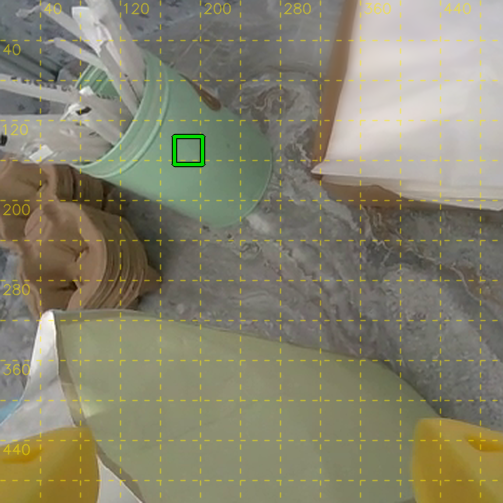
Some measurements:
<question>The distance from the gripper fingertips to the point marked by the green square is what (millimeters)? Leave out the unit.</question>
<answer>353</answer>
